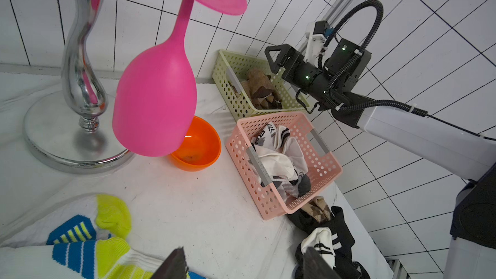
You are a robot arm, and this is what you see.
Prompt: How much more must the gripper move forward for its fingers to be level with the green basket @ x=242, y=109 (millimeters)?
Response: 420

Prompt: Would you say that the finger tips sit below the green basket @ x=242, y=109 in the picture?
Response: yes

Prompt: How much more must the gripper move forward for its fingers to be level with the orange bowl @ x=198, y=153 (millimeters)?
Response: 281

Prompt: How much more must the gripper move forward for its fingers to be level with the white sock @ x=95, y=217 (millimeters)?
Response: 127

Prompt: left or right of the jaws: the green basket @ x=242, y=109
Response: right

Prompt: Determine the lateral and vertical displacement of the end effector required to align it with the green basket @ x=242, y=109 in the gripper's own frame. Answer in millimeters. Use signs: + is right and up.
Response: [13, -47]

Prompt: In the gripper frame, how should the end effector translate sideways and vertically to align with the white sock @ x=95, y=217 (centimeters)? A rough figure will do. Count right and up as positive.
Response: [-19, -10]

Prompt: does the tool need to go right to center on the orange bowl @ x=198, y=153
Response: no

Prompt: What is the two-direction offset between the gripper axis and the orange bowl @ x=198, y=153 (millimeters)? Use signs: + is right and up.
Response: [-82, -95]

